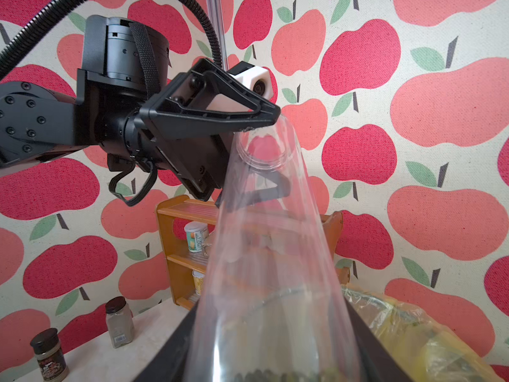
Depth of the jar at 120,324 from the viewer? Answer in centimetres. Answer: Approximately 53.6 centimetres.
Longest visible extent of the jar at 120,324? Answer in centimetres. Answer: Approximately 11.4 centimetres.
